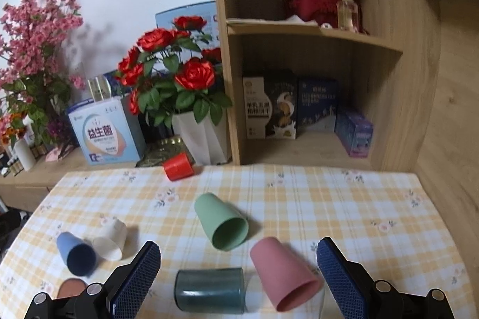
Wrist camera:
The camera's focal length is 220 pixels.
> If the teal cup near (200, 290) slid steadily leftward across the picture while the pink cup near (289, 284) stayed put, would their side-to-side gap shrink at first?
no
> Which side of the frame, left or right, would you cut away to lose the pink cup near (289, 284) while keeping the green cup near (214, 217)?
right
